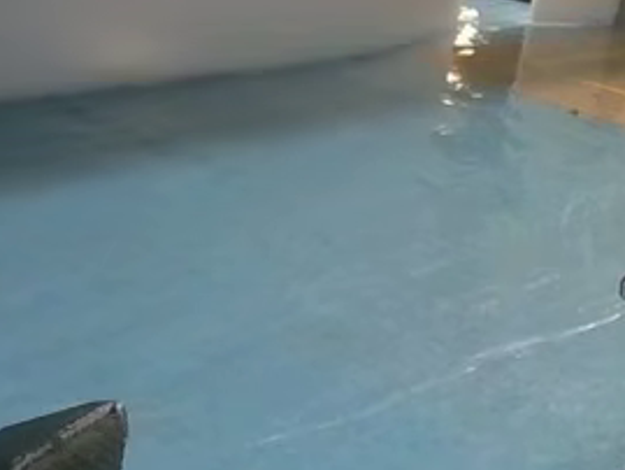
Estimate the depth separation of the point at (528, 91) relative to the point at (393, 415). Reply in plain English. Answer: It's 19.9 inches deeper.
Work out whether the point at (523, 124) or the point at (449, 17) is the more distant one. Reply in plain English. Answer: The point at (449, 17) lies farther out.
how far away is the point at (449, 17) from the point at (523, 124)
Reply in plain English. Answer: Best guess: 14.6 inches.
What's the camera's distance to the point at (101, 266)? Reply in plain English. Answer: That's 15.6 inches.
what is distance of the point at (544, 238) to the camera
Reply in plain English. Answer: Estimated at 18.6 inches.
